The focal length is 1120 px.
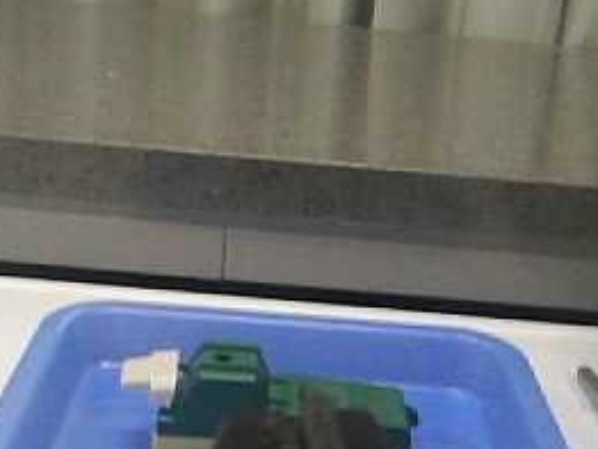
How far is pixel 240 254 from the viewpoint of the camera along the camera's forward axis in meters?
0.736

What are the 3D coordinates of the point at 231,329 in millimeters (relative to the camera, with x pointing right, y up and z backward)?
(-38, -59, -623)

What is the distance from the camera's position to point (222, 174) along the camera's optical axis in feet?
2.338

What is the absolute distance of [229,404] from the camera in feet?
1.703

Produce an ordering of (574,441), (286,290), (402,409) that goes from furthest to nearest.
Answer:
(286,290) → (574,441) → (402,409)

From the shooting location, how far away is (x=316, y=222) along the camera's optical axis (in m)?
0.726

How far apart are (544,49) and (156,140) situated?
0.654 meters

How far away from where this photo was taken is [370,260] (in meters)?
0.737

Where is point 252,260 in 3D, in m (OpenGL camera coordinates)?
(-0.031, -0.024, -0.739)

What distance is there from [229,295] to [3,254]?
151 mm

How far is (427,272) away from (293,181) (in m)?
0.110

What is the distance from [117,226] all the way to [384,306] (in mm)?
185

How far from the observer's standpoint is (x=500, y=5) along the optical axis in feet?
4.215

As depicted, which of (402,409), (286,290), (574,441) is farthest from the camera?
(286,290)

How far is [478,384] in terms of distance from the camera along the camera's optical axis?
61.7 cm

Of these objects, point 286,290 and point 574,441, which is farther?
point 286,290

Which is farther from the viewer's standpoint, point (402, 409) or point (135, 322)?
point (135, 322)

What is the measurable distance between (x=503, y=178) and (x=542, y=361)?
118 mm

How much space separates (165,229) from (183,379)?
0.695 ft

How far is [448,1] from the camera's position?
130.8 cm

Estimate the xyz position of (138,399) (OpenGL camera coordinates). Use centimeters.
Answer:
(-8.4, -9.2, -58.5)

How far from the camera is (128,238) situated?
733 mm
